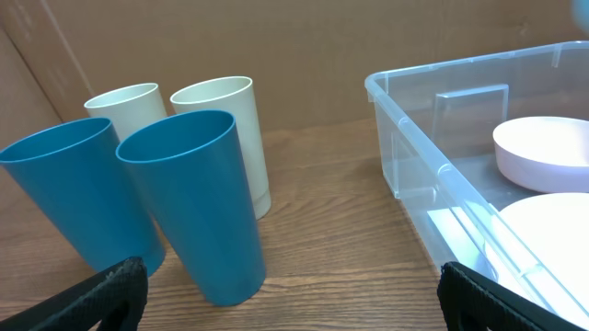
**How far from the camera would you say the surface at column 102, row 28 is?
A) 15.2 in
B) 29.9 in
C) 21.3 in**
C

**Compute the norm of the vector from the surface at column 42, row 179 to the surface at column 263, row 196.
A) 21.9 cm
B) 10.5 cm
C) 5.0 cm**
A

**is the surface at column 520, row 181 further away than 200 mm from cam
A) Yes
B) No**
A

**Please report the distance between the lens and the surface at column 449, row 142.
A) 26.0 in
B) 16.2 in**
B

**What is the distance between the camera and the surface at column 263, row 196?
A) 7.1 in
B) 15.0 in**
B

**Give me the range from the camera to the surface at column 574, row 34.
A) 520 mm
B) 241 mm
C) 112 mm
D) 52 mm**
A

